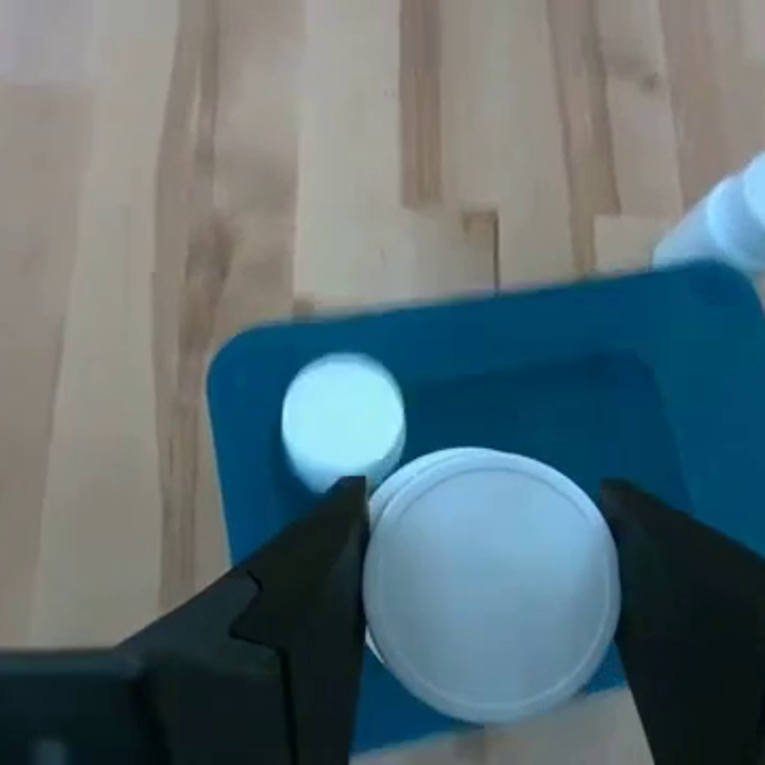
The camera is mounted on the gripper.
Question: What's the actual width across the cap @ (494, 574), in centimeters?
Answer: I'd say 3 cm.

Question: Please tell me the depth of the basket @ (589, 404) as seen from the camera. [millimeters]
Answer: About 288 mm from the camera.

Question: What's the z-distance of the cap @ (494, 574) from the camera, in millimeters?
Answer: Approximately 90 mm.

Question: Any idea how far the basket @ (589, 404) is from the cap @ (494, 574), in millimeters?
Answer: They're about 208 mm apart.

